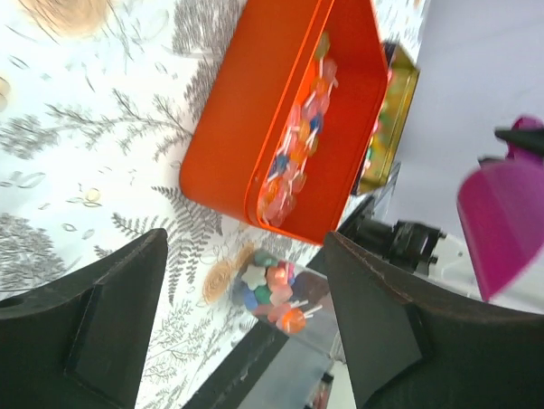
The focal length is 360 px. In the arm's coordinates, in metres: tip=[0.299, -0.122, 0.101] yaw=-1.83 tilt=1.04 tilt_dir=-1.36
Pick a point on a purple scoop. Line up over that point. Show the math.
Purple scoop: at (501, 198)
Going straight down, the gripper lands at: (116, 189)
Error right in the image ≈ 0.132 m
Error up in the image ≈ -0.013 m
Image right, in the arm's axes = (cos(yaw), sin(yaw)) = (cos(-1.83), sin(-1.83)) = (-0.256, -0.967)
Image up, in the arm's axes = (-sin(yaw), cos(yaw)) = (0.967, -0.256)
Move = error right · image right + error up · image up = 0.132 · (-0.256, -0.967) + (-0.013) · (0.967, -0.256) = (-0.046, -0.124) m
Target = tip + move = (0.299, -0.122) + (-0.046, -0.124) = (0.253, -0.246) m
Length of the move = √((-0.046)² + (-0.124)²) = 0.132 m
Lined up already (within 0.02 m)? 0.132 ≥ 0.02, so no
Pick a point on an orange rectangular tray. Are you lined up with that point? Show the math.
Orange rectangular tray: at (267, 71)
Going straight down, the gripper lands at: (116, 189)
Error right in the image ≈ 0.090 m
Error up in the image ≈ 0.052 m
Image right, in the arm's axes = (cos(yaw), sin(yaw)) = (cos(-1.83), sin(-1.83)) = (-0.256, -0.967)
Image up, in the arm's axes = (-sin(yaw), cos(yaw)) = (0.967, -0.256)
Move = error right · image right + error up · image up = 0.090 · (-0.256, -0.967) + 0.052 · (0.967, -0.256) = (0.027, -0.100) m
Target = tip + move = (0.299, -0.122) + (0.027, -0.100) = (0.326, -0.222) m
Length of the move = √(0.027² + (-0.100)²) = 0.104 m
Lined up (within 0.02 m)? 0.104 ≥ 0.02, so no
